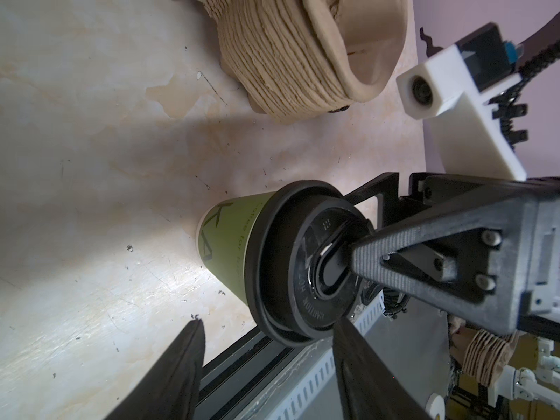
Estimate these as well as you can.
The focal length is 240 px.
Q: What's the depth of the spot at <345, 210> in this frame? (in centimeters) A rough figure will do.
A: 14 cm
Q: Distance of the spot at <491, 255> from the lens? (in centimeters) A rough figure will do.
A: 12 cm
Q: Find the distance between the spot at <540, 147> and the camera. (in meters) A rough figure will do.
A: 0.49 m
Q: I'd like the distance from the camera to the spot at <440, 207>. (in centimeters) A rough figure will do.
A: 13 cm
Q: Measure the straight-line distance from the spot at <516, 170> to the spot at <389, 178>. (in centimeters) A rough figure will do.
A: 7 cm
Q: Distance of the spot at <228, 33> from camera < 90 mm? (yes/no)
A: No
